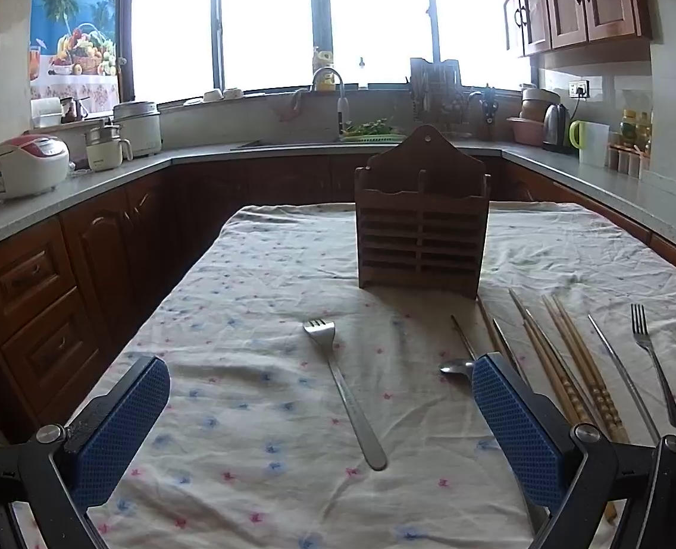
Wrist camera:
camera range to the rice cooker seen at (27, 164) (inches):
32.5
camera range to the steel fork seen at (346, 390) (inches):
10.9
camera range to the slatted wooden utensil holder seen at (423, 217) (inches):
15.0
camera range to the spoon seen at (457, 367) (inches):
11.6
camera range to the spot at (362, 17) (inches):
69.4
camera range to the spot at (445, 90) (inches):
62.4
